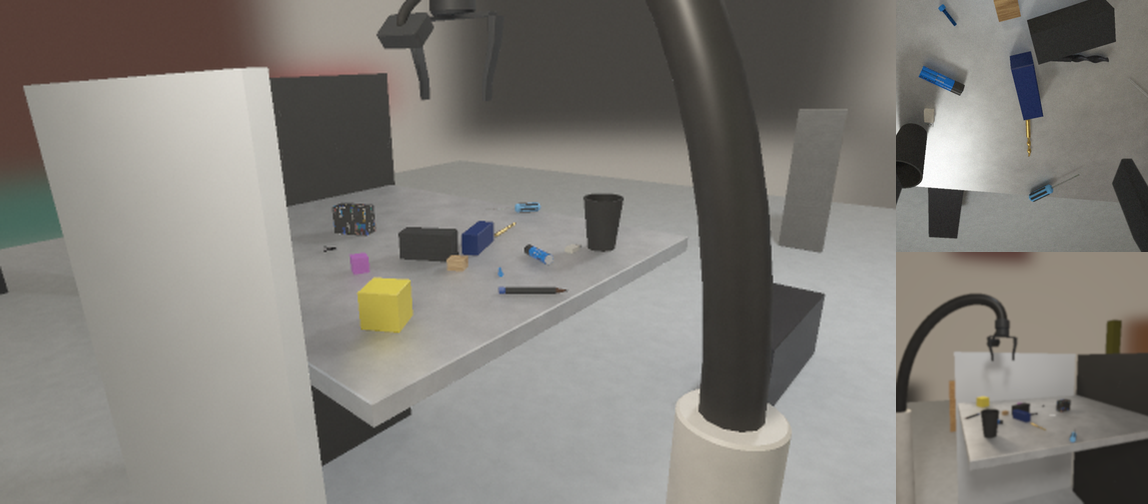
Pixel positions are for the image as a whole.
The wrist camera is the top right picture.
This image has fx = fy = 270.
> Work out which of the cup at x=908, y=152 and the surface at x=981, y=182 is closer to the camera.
cup at x=908, y=152
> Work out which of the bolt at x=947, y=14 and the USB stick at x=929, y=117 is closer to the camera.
bolt
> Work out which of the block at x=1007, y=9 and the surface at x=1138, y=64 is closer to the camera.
block at x=1007, y=9
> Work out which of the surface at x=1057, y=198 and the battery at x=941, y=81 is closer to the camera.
battery at x=941, y=81
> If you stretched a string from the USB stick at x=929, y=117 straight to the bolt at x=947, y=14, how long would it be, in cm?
17.1
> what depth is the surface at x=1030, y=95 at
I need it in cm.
38.3
